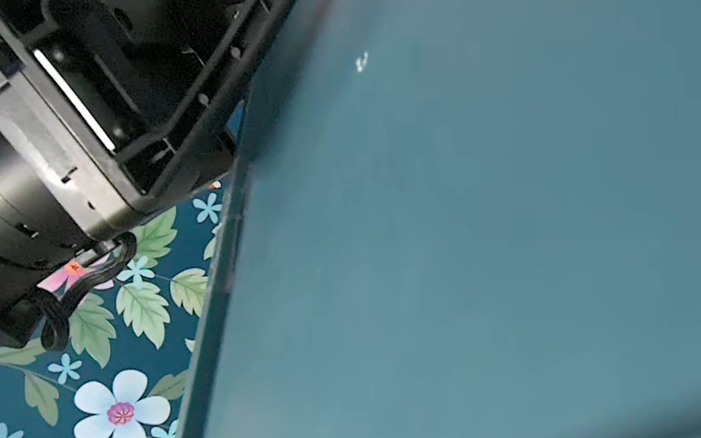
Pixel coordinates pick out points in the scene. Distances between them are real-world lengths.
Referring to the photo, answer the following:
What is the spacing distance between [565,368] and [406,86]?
2.52 inches

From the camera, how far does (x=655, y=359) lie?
4.2 centimetres

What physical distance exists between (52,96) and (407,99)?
0.369ft

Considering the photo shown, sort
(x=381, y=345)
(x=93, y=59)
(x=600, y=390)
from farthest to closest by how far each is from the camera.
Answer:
(x=93, y=59)
(x=381, y=345)
(x=600, y=390)

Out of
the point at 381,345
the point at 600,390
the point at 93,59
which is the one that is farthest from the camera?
the point at 93,59

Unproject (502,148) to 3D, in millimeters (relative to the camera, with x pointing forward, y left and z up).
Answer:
(70, -19, 8)

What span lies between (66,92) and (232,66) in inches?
1.62

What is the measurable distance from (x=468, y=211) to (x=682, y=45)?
30 millimetres

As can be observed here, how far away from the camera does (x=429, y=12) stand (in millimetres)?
105

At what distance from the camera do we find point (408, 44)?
110 mm

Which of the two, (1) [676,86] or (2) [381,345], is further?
(2) [381,345]

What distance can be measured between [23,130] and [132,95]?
29 millimetres

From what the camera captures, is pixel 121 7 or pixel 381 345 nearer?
pixel 381 345

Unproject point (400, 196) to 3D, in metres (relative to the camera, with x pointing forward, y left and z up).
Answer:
(0.092, -0.009, 0.003)

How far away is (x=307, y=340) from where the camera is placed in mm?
111

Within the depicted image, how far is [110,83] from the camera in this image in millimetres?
182

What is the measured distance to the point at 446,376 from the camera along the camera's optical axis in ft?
0.22

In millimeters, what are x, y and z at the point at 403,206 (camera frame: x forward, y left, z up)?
(90, -9, 1)

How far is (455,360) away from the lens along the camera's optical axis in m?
0.07

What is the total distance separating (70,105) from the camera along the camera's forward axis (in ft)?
0.57

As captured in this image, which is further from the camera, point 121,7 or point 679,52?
point 121,7

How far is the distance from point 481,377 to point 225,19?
156mm

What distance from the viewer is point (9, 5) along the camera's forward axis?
0.582ft
